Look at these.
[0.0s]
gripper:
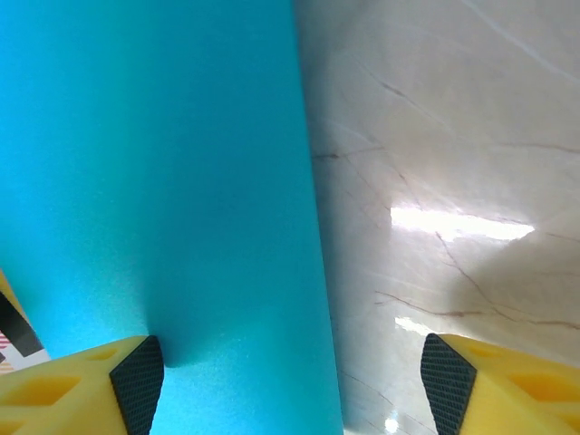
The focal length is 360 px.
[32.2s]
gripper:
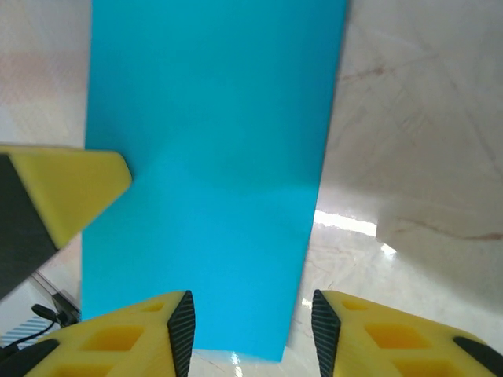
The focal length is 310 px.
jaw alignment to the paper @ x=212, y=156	left by 1 inch, up by 1 inch
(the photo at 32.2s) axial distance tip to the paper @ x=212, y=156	2 inches
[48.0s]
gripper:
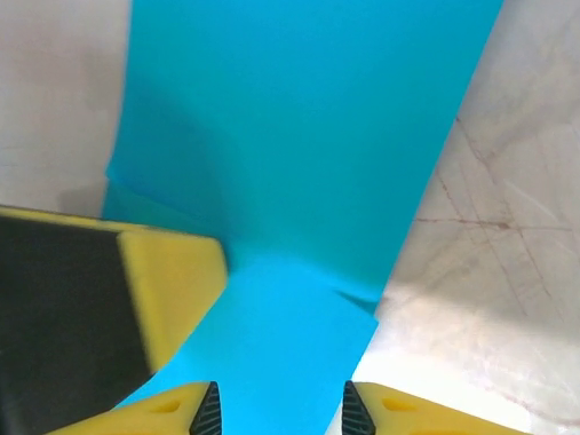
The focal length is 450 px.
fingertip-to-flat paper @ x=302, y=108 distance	3 inches
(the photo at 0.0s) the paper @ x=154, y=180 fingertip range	2 inches
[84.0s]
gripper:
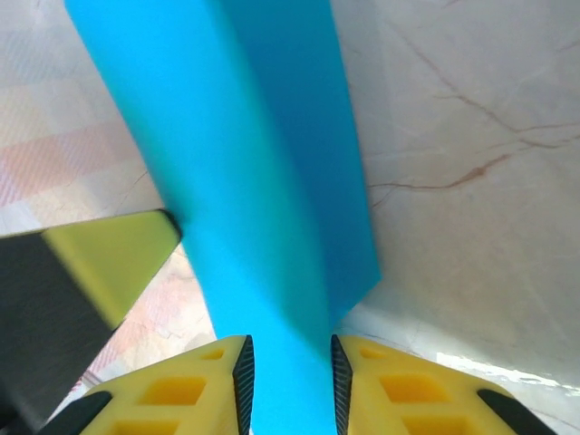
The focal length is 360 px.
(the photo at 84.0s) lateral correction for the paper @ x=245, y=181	left
